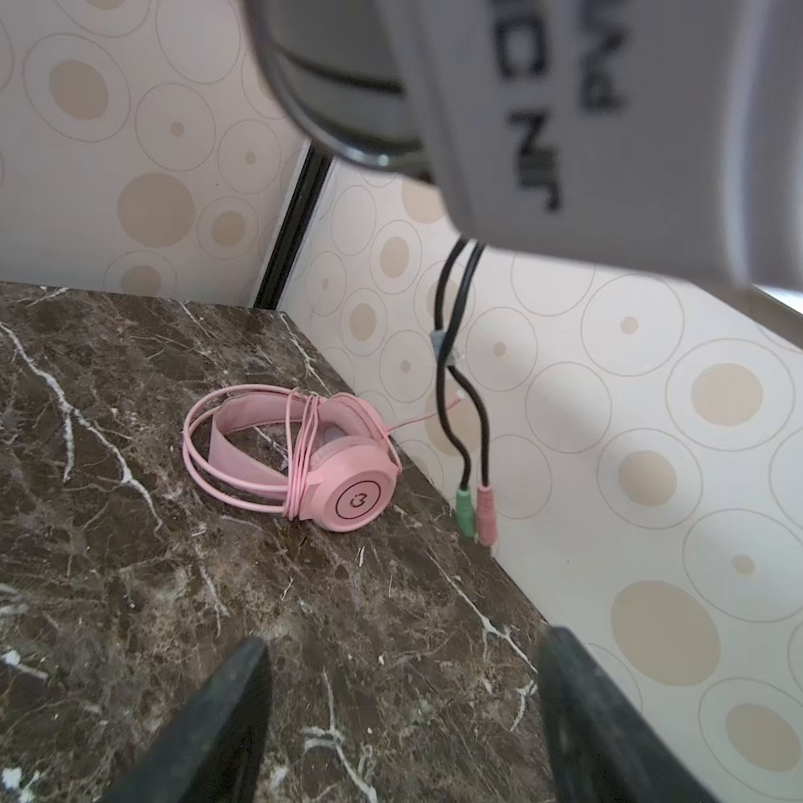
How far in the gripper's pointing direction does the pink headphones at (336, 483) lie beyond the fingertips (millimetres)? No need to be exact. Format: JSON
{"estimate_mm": 297}
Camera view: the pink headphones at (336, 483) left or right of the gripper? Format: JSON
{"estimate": "left"}
